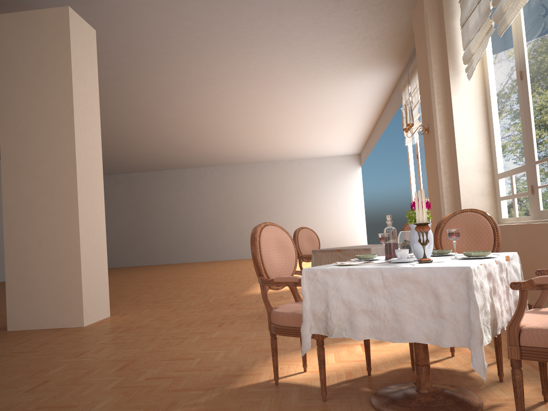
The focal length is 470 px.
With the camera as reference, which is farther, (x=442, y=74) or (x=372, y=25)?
(x=372, y=25)

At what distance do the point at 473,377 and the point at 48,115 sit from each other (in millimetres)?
4977

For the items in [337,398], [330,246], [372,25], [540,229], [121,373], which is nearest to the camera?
[337,398]

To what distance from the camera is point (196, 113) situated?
11.7m

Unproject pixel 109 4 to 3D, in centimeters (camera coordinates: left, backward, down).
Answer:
(214, -617, -269)

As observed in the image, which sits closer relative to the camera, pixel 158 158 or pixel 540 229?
pixel 540 229

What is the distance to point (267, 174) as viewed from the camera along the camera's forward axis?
19.9 meters

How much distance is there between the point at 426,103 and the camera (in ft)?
18.0

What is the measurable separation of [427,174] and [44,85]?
4.56 m

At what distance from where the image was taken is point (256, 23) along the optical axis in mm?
7012

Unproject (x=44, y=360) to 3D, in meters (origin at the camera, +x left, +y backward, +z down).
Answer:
(1.80, -3.71, 1.17)

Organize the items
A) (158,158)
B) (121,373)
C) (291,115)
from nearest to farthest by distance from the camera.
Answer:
1. (121,373)
2. (291,115)
3. (158,158)

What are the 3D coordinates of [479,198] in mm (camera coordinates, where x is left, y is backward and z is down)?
(-2130, -4924, -135)

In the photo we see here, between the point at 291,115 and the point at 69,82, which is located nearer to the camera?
the point at 69,82

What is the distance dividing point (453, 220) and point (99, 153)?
14.6ft

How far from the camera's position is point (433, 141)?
529 cm

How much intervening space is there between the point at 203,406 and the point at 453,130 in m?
3.90

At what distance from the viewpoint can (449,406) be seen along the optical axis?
211 cm

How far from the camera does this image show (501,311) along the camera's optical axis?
2017 mm

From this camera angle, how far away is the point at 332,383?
2638 mm

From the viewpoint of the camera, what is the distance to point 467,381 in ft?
8.25

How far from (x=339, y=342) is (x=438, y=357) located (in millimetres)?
815

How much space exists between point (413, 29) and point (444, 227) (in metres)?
3.63
